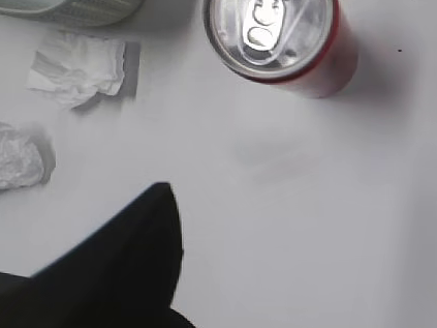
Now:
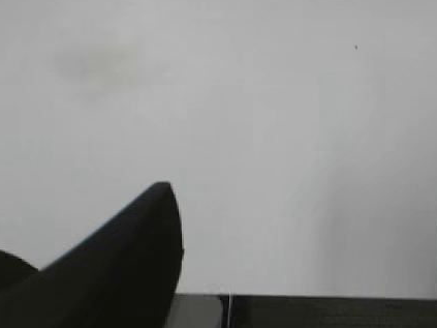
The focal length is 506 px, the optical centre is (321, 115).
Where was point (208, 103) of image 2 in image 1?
[356, 180]
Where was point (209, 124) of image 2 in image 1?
[356, 199]
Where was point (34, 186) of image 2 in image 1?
[205, 238]
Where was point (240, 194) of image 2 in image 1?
[380, 268]
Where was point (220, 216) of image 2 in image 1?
[360, 287]
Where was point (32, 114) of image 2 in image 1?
[209, 175]
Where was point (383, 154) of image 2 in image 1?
out of view
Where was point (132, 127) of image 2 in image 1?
[289, 195]
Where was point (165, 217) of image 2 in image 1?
on the gripper
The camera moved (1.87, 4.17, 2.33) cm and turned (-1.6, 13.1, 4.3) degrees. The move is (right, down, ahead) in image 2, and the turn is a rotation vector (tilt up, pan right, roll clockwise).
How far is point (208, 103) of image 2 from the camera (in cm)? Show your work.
Same point in image 1: (356, 180)
Lens distortion: small
Without the rotation = (356, 180) rotated by (1.6, -13.1, -4.3) degrees = (244, 168)
Shift in y = 168 − 103 = 65 px
Pixels from centre = 168 − 115 = 53 px
Depth = (focal length × move down − pixels from centre × move ahead) ÷ shift = (506 × 4.17 − 53 × 2.33) ÷ 65 = (2110.02 − 123.49) ÷ 65 = 1986.53 ÷ 65 = 30.6 cm
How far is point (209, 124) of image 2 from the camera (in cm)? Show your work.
Same point in image 1: (356, 199)
Lens distortion: small
Without the rotation = (356, 199) rotated by (1.6, -13.1, -4.3) degrees = (246, 187)
Shift in y = 187 − 124 = 63 px
Pixels from centre = 187 − 115 = 72 px
Depth = (focal length × move down − pixels from centre × move ahead) ÷ shift = (506 × 4.17 − 72 × 2.33) ÷ 63 = (2110.02 − 167.76) ÷ 63 = 1942.26 ÷ 63 = 30.8 cm
